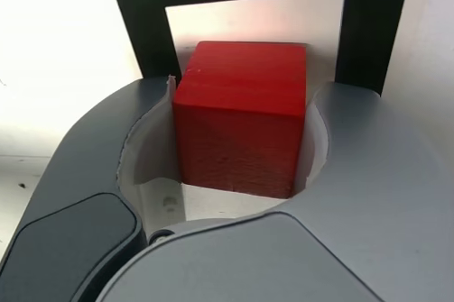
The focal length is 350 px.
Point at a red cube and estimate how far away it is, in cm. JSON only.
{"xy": [244, 113], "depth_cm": 10.4}
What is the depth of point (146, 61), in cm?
15.1
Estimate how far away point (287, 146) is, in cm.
10.6
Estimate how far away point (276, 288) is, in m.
0.051
